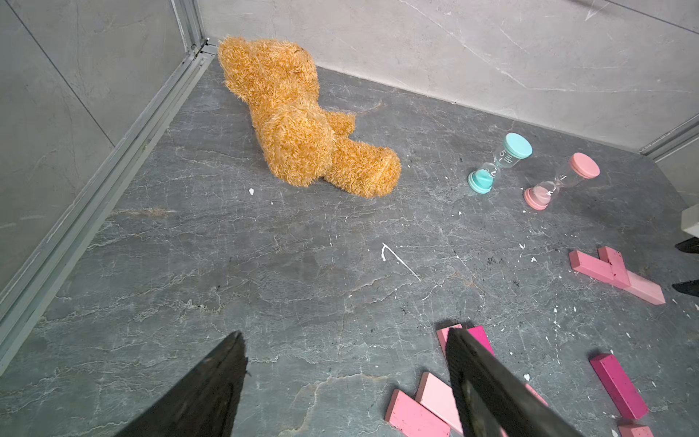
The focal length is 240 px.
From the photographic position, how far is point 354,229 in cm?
35.1

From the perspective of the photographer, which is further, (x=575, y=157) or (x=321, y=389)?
(x=575, y=157)

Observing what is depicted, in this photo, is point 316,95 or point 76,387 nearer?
point 76,387

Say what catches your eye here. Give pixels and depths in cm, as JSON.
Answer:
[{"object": "teal hourglass", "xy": [499, 162], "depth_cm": 39.1}]

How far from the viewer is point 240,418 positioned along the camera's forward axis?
0.23 m

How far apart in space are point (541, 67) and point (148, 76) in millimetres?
767

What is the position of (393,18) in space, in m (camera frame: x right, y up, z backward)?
(0.084, 0.339, -0.461)

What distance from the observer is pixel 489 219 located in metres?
0.41

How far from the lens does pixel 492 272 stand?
361 millimetres

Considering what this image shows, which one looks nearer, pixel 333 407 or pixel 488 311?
pixel 333 407

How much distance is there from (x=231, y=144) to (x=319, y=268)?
0.23 meters

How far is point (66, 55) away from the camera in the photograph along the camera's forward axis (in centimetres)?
30.3

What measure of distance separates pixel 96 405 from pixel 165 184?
0.752 feet

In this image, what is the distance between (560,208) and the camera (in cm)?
45.6

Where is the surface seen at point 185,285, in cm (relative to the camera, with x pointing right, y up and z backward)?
(-18.5, -8.0, -27.7)

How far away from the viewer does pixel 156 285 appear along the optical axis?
27.1cm

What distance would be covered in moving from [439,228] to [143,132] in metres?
0.48

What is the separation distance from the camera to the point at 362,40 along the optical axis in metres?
0.49
